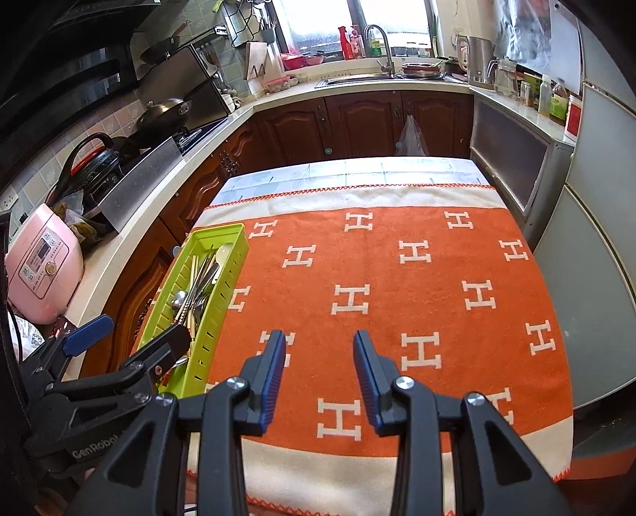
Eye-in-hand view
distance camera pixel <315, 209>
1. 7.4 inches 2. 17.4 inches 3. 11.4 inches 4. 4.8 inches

2.

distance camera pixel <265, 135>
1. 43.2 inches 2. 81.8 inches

1.

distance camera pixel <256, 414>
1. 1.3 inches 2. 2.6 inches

2.

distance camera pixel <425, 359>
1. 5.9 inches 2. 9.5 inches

2.

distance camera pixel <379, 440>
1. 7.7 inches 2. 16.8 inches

1.

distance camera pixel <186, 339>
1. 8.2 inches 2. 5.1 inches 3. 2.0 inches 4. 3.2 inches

2.

